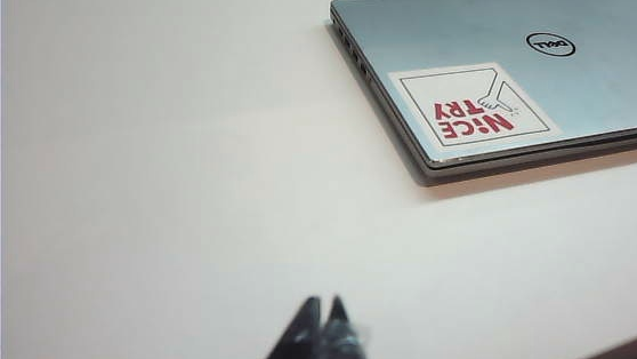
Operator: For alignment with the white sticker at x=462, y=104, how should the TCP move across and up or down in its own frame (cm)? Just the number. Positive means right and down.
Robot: 6.6, 8.8
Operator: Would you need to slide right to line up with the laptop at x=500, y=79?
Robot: yes
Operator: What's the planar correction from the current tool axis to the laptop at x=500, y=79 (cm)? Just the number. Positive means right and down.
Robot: 9.9, 8.6
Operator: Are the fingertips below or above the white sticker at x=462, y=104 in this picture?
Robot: below
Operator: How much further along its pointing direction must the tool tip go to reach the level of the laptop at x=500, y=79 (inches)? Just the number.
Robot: 11.0
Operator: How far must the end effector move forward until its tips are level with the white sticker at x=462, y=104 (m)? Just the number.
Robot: 0.243
